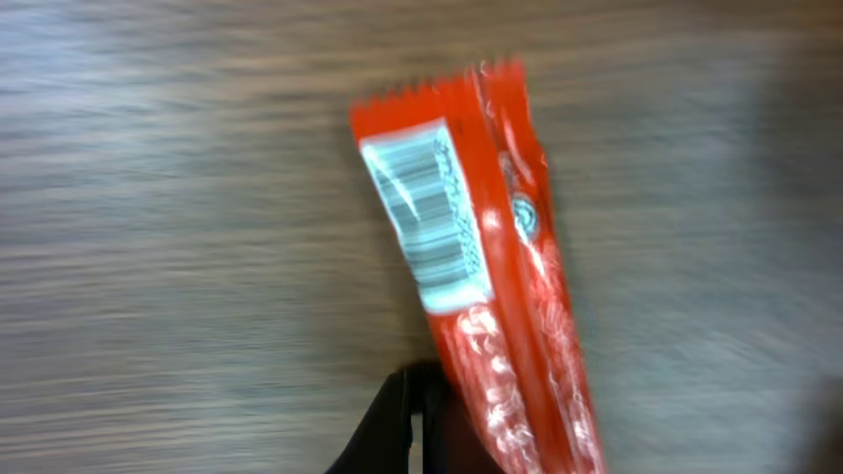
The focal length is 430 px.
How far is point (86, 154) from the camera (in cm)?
8.0
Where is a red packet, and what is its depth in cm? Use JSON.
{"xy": [452, 153], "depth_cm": 7.3}
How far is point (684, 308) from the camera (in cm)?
9.4
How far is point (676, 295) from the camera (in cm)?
9.3
